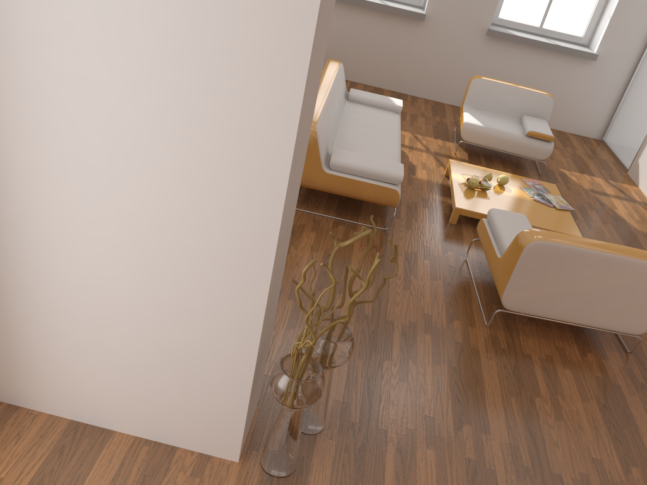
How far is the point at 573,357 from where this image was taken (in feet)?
10.7

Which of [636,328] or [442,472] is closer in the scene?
[442,472]

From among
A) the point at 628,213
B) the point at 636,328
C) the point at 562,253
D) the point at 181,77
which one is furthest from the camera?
the point at 628,213

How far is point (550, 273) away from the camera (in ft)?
10.1

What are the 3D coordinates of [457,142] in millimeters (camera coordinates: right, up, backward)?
(1456, 1086, -6078)

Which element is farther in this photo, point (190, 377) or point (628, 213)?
point (628, 213)

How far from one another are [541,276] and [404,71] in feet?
15.6

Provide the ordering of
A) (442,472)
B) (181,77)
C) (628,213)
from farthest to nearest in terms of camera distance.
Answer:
(628,213)
(442,472)
(181,77)

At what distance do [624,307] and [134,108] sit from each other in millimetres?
2838

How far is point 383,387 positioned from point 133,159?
1699 millimetres

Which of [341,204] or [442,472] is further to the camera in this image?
[341,204]

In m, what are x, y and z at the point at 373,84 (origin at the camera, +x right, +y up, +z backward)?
(0.65, 2.07, -7.32)

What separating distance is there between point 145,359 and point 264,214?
788mm

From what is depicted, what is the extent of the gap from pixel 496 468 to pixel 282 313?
131cm

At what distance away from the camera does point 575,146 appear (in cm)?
681

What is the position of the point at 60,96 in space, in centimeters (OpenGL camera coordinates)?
(-73, 41, -156)

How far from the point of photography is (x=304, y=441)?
2387 millimetres

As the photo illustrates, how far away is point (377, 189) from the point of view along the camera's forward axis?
3929 mm

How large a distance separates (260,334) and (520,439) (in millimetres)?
1496

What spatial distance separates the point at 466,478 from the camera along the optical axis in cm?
239

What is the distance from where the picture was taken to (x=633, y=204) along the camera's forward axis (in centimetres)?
551

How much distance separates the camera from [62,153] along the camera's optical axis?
165 centimetres

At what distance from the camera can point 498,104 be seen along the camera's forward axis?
598 centimetres
